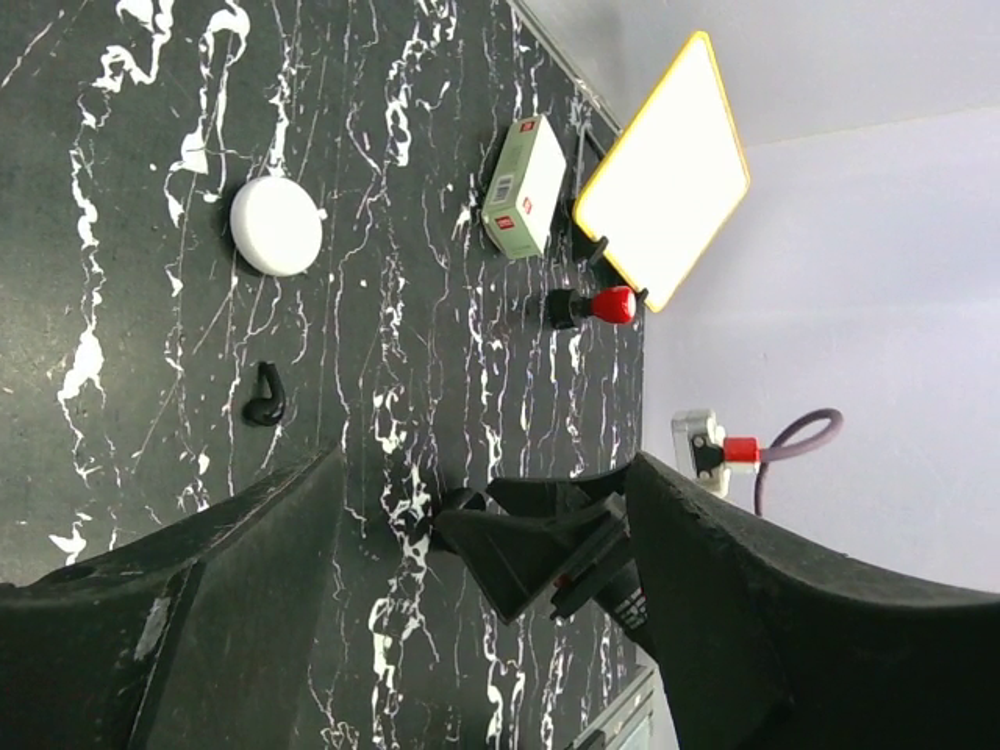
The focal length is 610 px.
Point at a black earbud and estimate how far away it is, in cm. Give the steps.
Pixel: (266, 410)
Edges: (259, 423), (277, 372)
Size in the image = √((277 − 259)² + (423 − 372)²) = 54 px
Actual size ≈ 2.7 cm
Depth = focal length × actual size ÷ size in the image = 610 × 2.7 ÷ 54 = 30.5 cm
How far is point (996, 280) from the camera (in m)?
0.69
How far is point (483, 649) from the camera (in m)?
0.49
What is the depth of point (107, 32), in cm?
24.8
